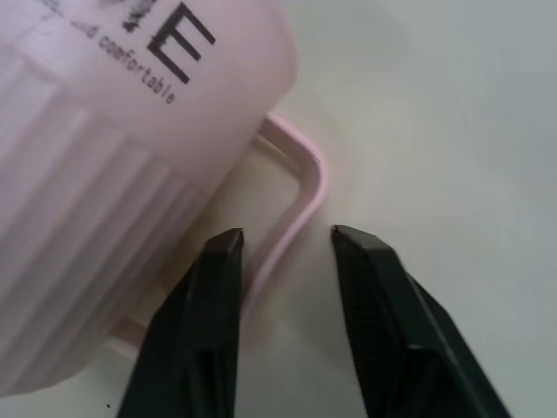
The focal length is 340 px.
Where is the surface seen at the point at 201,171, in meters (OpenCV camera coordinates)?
(-0.016, -0.008, 0.075)

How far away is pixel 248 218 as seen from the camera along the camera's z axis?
0.347 feet

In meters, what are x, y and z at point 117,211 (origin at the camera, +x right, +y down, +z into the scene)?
(-0.030, 0.000, 0.065)

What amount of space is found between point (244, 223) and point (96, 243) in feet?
0.154

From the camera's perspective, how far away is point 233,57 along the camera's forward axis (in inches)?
2.86

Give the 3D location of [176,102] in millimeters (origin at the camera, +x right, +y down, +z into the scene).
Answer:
(-20, -21, 69)

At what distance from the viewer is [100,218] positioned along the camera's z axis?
0.213ft

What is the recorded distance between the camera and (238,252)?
0.257 ft

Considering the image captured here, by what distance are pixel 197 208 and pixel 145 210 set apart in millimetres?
12

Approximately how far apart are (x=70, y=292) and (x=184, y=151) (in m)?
0.036

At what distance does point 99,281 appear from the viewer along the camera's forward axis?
0.070 m

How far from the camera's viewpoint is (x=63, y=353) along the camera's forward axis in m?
0.072

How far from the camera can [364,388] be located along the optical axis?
7.5 centimetres

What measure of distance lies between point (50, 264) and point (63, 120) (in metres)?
0.027

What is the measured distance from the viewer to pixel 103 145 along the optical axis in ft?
0.218

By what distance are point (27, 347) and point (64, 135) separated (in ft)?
0.138

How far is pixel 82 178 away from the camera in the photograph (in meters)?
0.068

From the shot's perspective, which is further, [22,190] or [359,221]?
[359,221]

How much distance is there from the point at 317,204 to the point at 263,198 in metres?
0.017

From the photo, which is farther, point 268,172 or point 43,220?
point 268,172
